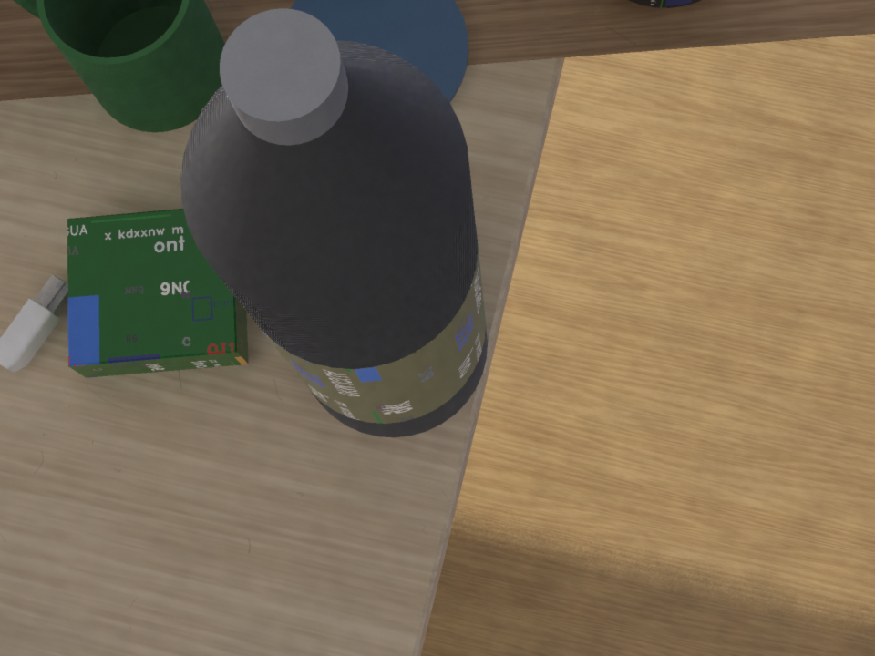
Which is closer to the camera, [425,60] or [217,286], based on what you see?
[217,286]

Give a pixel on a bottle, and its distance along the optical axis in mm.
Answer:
(343, 220), 373 mm

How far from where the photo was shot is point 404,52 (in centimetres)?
66.5

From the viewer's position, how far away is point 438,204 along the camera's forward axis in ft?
1.291

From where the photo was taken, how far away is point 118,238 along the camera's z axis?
0.626 meters

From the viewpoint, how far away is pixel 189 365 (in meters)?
0.630

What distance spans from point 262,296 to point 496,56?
0.305 metres

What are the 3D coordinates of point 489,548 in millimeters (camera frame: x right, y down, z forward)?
(56, 237, 1458)

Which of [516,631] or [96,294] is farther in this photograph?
[516,631]

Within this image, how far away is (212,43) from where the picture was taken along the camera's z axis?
2.099 feet

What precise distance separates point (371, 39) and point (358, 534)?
24.1 centimetres

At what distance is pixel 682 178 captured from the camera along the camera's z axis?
5.059 feet

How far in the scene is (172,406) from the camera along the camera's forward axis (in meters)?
0.635

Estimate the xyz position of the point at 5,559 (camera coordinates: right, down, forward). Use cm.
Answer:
(-19.9, 10.6, 62.2)

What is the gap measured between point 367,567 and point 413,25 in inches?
10.37

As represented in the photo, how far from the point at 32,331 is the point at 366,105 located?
0.325 metres

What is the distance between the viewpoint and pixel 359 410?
558 mm

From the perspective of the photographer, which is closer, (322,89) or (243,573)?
(322,89)
